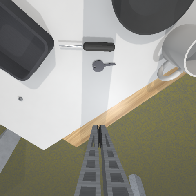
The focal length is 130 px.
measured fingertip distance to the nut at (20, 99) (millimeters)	296
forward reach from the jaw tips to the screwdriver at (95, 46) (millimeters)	184
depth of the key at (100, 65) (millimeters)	294
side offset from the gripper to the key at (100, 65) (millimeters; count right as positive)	+14
